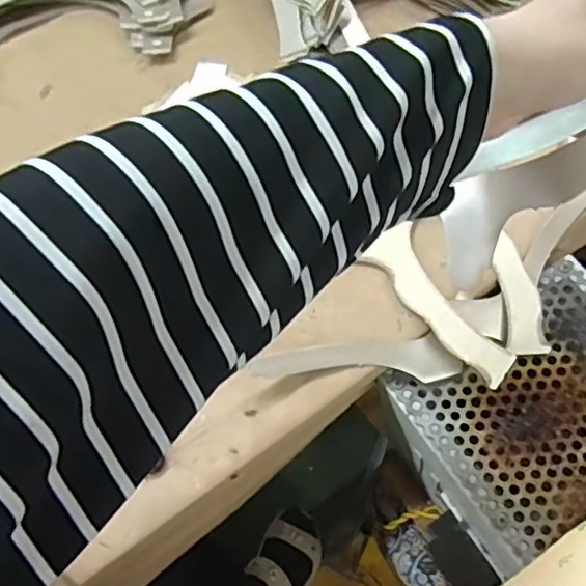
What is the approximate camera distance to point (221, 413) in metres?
0.456

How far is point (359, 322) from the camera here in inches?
19.01

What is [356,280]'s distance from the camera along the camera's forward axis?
494 millimetres

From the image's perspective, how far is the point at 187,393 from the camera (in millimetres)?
219

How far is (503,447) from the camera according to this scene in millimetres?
435

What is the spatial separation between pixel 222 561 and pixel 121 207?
0.578 m

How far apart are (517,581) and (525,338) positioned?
18.7 centimetres

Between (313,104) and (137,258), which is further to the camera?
(313,104)

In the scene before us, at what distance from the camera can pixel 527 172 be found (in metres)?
0.356

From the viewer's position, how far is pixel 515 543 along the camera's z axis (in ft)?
1.299

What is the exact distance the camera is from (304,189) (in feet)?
0.743

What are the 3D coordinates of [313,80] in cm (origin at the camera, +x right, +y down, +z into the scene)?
(0.9, -7.5, 23.2)

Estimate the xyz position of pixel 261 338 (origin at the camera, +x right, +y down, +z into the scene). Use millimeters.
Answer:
(-12, 20, 256)

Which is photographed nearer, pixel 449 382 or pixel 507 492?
pixel 507 492

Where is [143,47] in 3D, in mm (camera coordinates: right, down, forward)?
(-137, -229, 647)

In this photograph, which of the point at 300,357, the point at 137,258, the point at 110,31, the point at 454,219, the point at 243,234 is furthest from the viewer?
the point at 110,31

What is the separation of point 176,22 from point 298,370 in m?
0.390

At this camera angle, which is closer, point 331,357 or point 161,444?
point 161,444

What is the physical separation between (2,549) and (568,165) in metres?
0.323

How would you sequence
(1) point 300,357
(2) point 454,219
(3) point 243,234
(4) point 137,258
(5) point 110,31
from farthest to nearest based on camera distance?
(5) point 110,31 → (1) point 300,357 → (2) point 454,219 → (3) point 243,234 → (4) point 137,258

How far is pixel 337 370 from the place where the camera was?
18.17 inches

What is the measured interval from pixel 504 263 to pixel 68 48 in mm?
470

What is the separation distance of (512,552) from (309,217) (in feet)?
0.995
